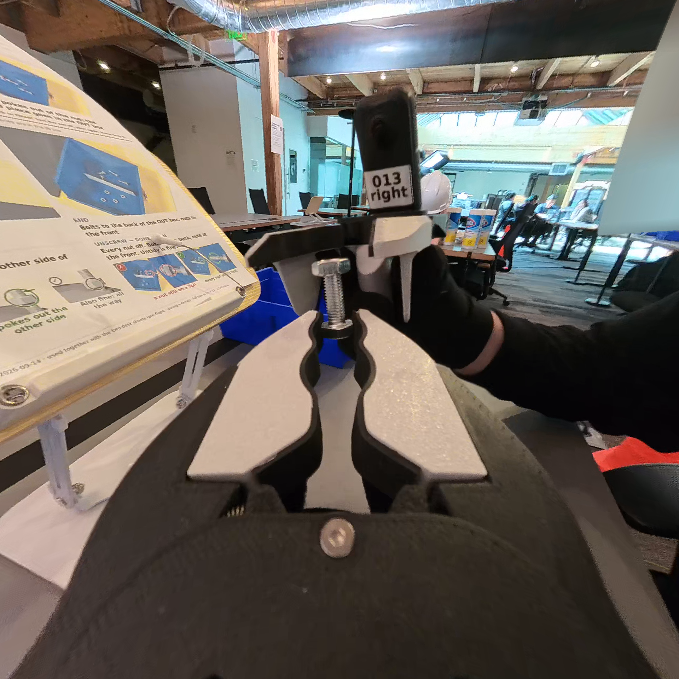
### Find the distance between the black glove seen at 441,305 and the silver hex nut seen at 337,324.
That's roughly 17.6 cm.

### Tell me how far it is between the point at 547,553 and the tilted wooden board seen at 110,235.
33.3 cm or so.

### The silver hex nut seen at 337,324 — depth?
About 12.2 cm.

### Camera-wise, the point at 552,347 or the black glove seen at 441,305, which is closer?
The black glove seen at 441,305 is closest.

